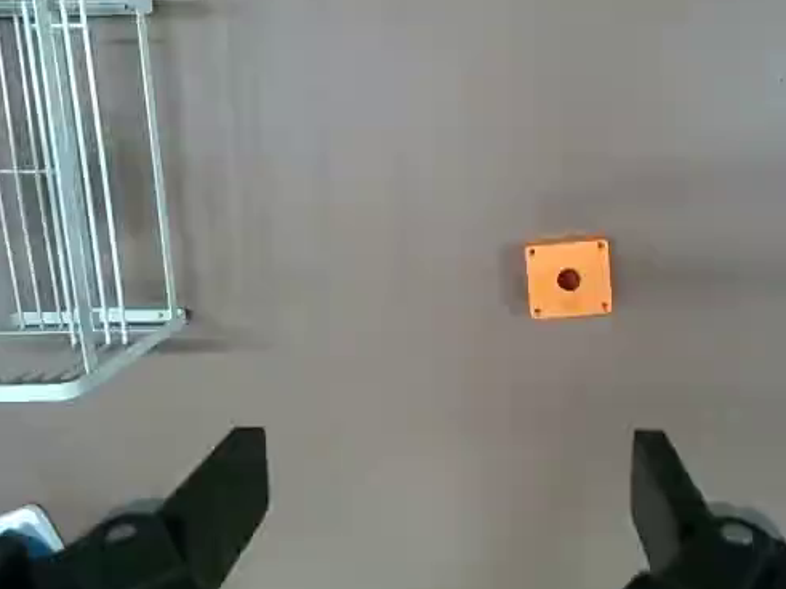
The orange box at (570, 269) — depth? 588 mm
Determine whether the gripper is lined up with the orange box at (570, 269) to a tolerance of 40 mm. No
